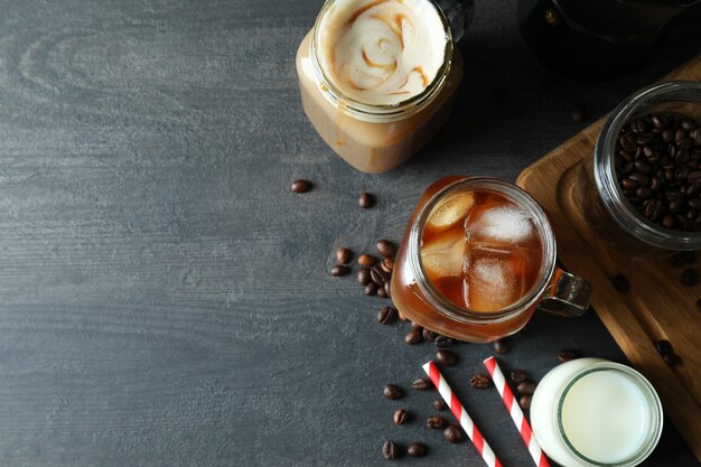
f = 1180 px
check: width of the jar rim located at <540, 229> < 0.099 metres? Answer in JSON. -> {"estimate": true}
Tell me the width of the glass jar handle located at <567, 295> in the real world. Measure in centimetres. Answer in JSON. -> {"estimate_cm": 2.6}
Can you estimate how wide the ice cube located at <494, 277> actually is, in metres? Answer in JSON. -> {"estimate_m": 0.032}
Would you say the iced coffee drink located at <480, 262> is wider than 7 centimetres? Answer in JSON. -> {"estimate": true}
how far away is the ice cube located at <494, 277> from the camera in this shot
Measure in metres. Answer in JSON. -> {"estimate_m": 0.574}
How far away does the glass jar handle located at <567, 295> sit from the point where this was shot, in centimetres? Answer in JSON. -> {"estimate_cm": 59.0}
